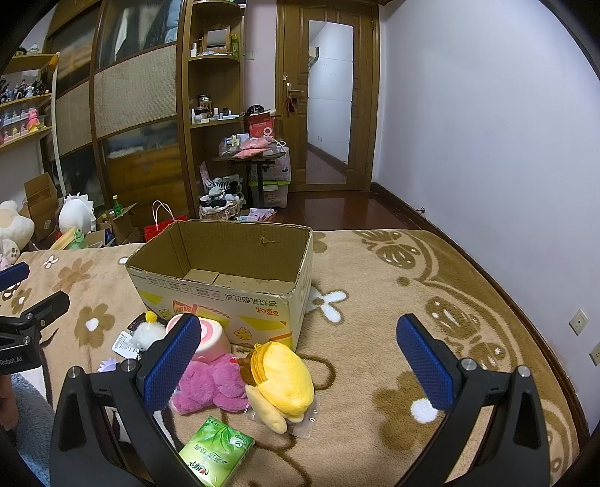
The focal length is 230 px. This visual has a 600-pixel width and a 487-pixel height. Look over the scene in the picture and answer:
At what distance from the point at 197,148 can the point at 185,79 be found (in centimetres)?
46.5

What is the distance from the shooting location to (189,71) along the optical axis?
92.4cm

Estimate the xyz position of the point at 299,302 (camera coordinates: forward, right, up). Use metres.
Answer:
(0.264, 0.000, -0.062)

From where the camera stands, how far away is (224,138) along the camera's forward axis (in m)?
1.27

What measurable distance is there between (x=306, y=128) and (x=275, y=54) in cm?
72.6

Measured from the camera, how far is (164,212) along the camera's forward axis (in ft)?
4.50

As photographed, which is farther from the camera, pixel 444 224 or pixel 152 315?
pixel 444 224

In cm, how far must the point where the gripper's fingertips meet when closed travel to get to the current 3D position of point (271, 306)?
10.6

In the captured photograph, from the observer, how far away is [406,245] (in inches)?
19.30

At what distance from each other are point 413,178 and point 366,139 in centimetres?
63.5

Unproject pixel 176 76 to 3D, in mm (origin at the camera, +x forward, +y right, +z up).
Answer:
(903, -696, 980)

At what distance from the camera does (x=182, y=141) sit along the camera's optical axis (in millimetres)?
1131

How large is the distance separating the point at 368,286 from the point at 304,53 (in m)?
1.96

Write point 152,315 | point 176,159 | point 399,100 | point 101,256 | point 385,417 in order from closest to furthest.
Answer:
point 385,417
point 152,315
point 101,256
point 176,159
point 399,100

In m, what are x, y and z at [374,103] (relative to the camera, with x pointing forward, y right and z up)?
(1.707, 0.671, 1.311)

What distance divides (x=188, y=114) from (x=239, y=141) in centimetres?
35.7

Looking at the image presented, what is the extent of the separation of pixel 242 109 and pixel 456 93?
54.49 inches

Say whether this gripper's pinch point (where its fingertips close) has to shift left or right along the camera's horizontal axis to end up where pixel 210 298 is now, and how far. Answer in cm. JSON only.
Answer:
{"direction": "left", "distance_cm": 10.0}

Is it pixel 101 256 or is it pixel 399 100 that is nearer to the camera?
pixel 101 256

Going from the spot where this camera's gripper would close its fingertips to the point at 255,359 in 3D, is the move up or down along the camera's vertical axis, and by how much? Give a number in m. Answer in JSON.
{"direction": "down", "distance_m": 0.068}

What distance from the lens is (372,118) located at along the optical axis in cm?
179.1

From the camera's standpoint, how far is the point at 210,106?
1.22 m

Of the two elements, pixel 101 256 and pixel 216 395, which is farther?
pixel 101 256

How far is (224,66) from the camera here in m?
1.10

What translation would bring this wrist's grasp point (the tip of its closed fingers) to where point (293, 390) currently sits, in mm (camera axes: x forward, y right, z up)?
(51, -7, -90)

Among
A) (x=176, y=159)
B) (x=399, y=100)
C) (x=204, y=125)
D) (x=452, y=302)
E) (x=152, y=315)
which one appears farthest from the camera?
(x=399, y=100)

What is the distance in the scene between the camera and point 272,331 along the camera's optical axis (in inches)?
9.96
